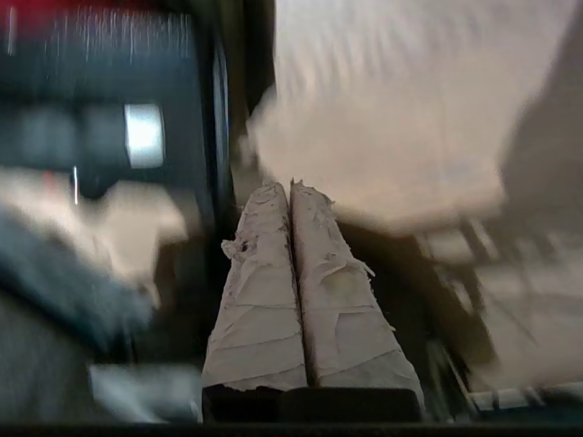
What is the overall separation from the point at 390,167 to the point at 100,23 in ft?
1.21

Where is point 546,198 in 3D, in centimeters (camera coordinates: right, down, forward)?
(31.8, -2.4, 53.3)

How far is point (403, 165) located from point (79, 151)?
1.207ft

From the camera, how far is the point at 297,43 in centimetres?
40.6

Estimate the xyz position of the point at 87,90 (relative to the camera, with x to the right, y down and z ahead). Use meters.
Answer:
(-0.154, -0.097, 0.290)

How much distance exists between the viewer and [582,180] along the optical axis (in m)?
0.51

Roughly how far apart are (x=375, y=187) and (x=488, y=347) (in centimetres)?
48.0

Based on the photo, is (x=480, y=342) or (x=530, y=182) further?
(x=480, y=342)

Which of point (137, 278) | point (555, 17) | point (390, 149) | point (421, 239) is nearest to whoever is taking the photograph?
point (555, 17)

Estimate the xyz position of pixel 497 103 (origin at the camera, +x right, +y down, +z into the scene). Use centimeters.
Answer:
(21.3, -11.9, 43.9)

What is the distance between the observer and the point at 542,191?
52.4 centimetres

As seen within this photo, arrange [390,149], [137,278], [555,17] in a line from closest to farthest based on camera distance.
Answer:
[555,17], [390,149], [137,278]

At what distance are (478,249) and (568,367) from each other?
420 mm

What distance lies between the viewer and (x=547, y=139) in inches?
18.33

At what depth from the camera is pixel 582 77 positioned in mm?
411

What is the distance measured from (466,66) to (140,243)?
1.839ft

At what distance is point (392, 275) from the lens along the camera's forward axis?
2.269ft

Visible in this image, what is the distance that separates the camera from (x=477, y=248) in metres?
0.62

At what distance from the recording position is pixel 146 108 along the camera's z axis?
0.30 m

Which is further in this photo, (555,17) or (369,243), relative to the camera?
(369,243)

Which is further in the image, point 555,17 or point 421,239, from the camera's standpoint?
point 421,239

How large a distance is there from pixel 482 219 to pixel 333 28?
1.108ft

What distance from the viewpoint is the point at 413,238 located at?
61.5cm
